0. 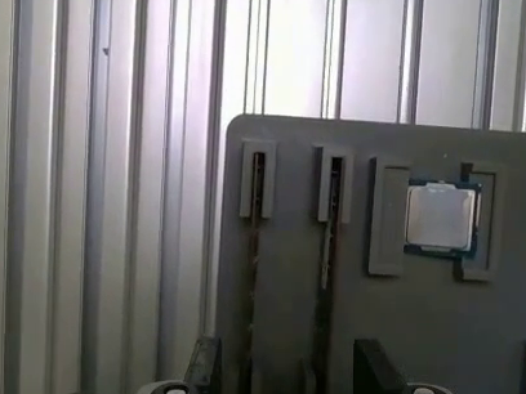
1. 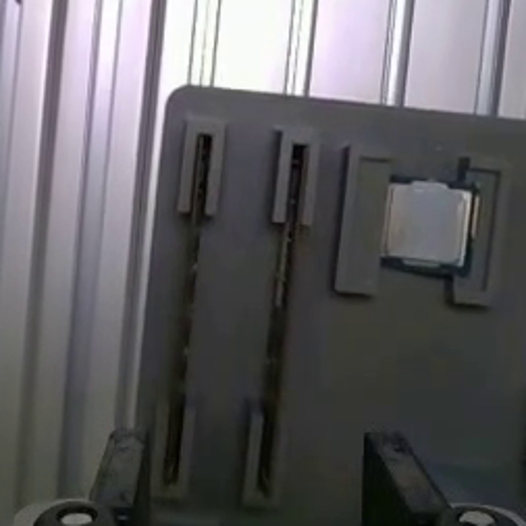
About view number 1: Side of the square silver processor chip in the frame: right.
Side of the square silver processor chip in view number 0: right.
